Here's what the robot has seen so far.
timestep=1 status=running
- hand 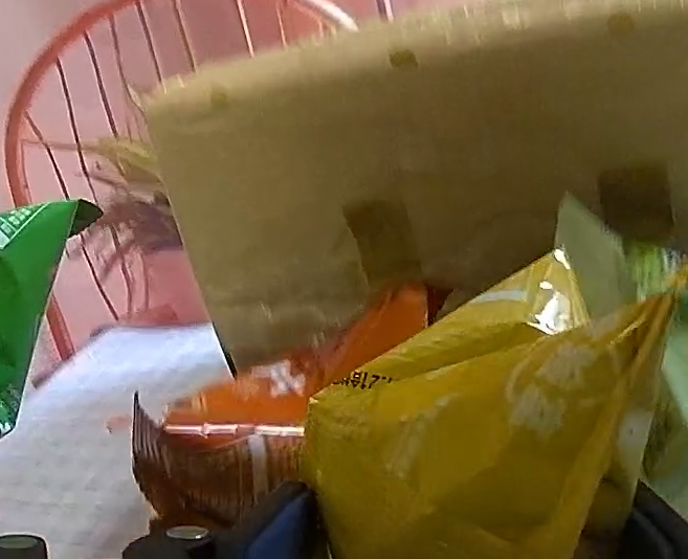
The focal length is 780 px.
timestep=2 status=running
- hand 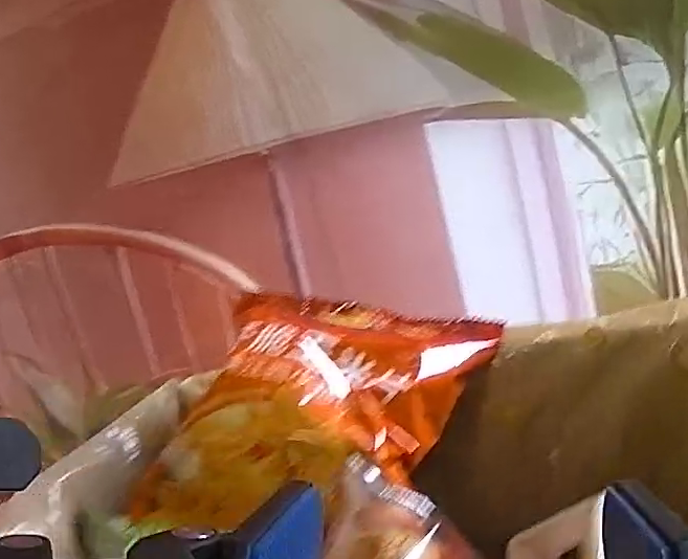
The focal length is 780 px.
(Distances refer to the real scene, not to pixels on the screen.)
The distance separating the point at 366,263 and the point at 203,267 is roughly 11.8 centimetres.
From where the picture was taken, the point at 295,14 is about 50.4 centimetres away.
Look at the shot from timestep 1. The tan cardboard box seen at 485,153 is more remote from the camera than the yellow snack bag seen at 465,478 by 20.3 centimetres.
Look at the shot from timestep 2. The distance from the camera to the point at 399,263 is 55.1 centimetres.
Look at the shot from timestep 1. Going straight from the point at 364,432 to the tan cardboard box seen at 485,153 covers 21.4 centimetres.
